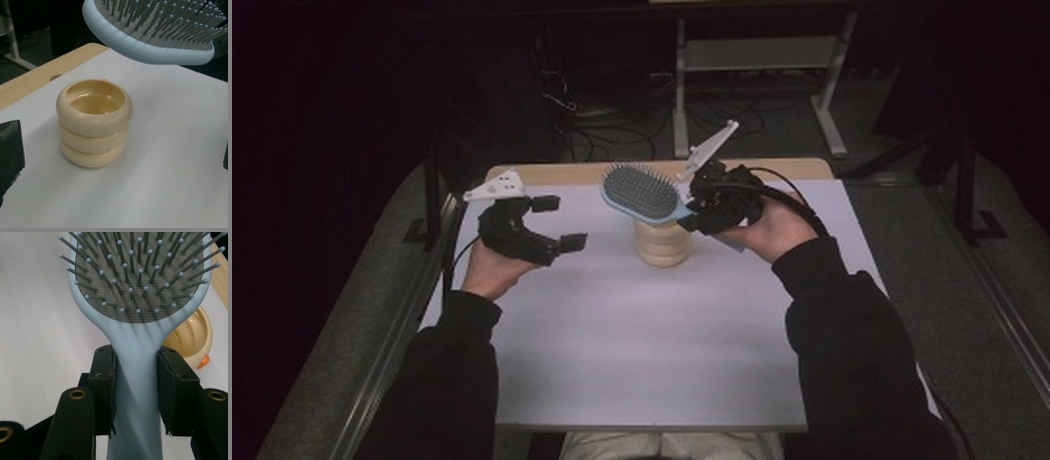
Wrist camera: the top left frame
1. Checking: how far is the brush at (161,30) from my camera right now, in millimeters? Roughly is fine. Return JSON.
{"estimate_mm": 124}
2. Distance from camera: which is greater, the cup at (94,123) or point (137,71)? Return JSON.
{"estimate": "point (137,71)"}
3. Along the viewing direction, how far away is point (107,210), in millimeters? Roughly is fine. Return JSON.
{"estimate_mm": 260}
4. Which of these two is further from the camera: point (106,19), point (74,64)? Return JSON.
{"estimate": "point (74,64)"}
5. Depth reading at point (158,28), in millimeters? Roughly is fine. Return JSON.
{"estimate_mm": 121}
